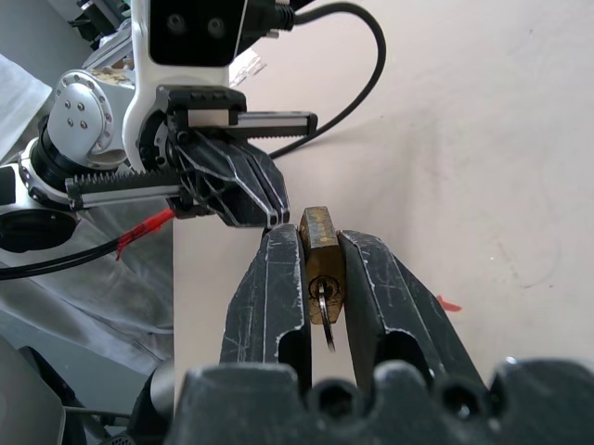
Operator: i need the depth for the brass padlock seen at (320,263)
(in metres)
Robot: Estimated at 0.090 metres.
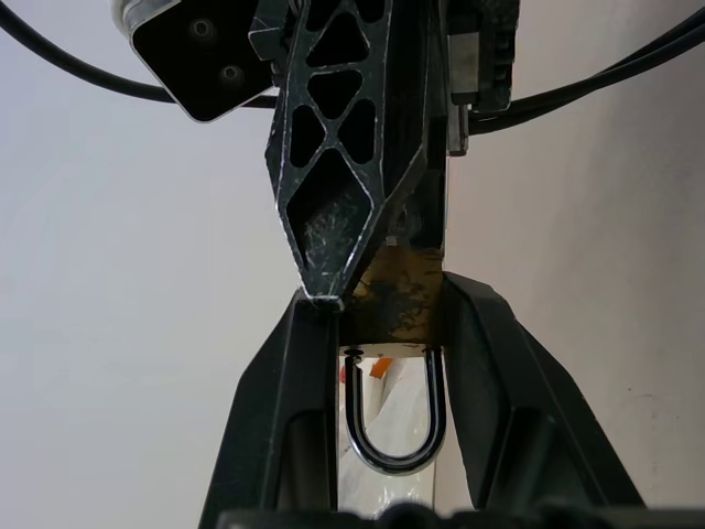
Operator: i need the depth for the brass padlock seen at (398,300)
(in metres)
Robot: Estimated at 0.090 metres.
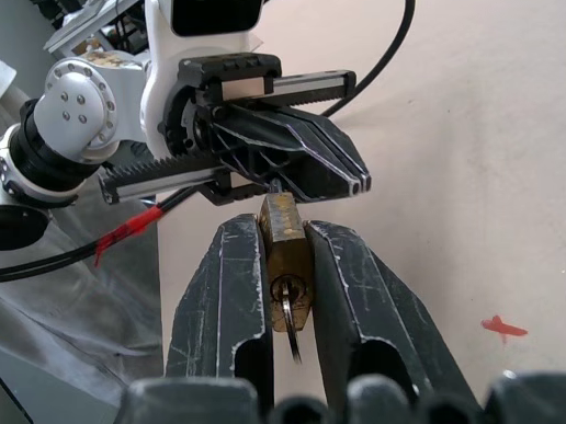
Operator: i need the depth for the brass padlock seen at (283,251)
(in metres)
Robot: Estimated at 0.088 metres.
